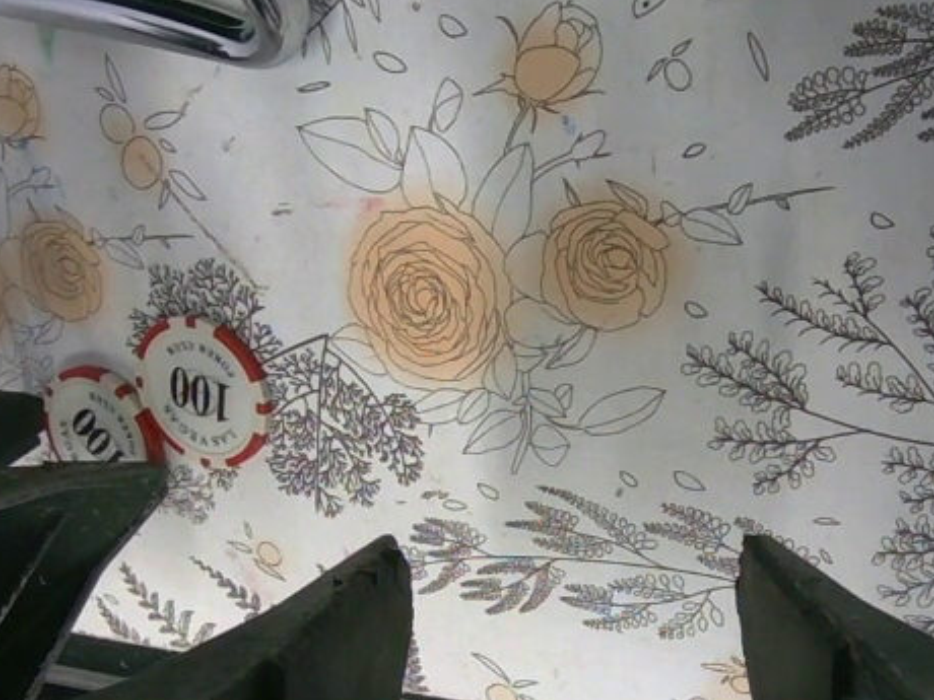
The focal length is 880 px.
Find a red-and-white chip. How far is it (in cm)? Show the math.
Position in the image: (202, 376)
Edges: (167, 319), (244, 459)
Apparent span = sqrt((244 - 167)**2 + (459 - 319)**2) = 160 px
Actual span ~ 3.9 cm
Distance = focal length * actual span / apparent span = 880 * 3.9 / 160 = 21.4 cm
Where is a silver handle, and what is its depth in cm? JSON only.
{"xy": [100, 7], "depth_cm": 18.2}
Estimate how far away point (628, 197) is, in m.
0.169
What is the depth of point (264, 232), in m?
0.200
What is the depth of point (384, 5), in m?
0.171
